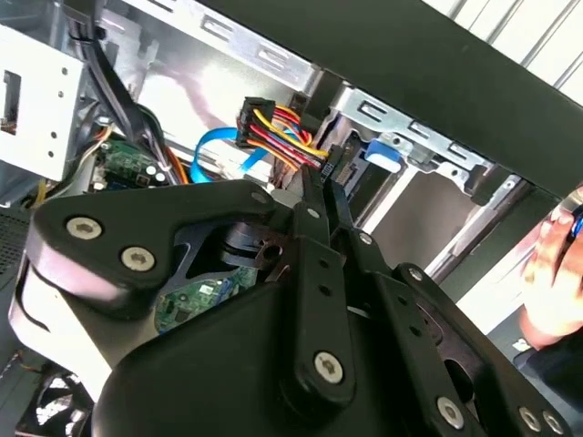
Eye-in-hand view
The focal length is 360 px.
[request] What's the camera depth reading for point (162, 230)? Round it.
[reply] The picture puts point (162, 230) at a depth of 3 inches.
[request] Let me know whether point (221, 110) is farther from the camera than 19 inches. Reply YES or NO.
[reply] NO
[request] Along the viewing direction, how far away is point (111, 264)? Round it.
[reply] The distance between the lens and point (111, 264) is 3 inches.
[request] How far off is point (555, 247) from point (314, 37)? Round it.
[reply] The Euclidean distance from point (314, 37) to point (555, 247) measures 14 inches.
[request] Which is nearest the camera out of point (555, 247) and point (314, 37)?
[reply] In the depth comparison of point (555, 247) and point (314, 37), the closer one is point (314, 37).
